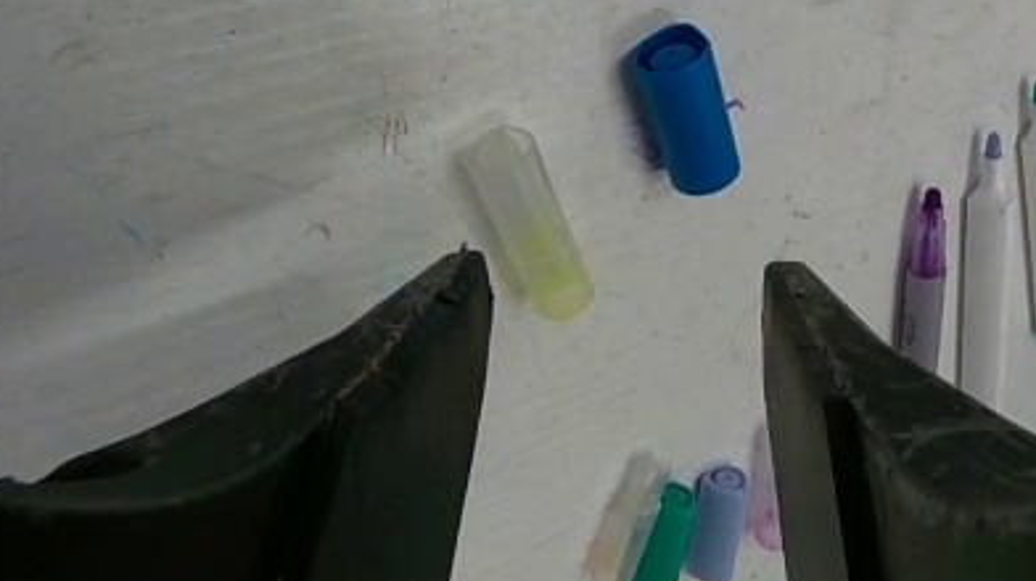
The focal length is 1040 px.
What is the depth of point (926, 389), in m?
0.096
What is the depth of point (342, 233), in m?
0.174
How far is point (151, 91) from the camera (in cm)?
14.6
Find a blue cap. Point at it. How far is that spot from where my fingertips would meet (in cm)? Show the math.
Where the fingertips would meet: at (621, 283), depth ≈ 14.9 cm
Blue cap: at (675, 69), depth ≈ 19.0 cm
Forward = object depth - fingertip depth = 19.0 - 14.9 = 4.1 cm
Right of the fingertips ≈ 0.8 cm
Down from the fingertips ≈ -3.4 cm
Total distance = sqrt(forward^2 + right^2 + down^2) = sqrt(4.1^2 + 0.8^2 + (-3.4)^2) = 5.4 cm
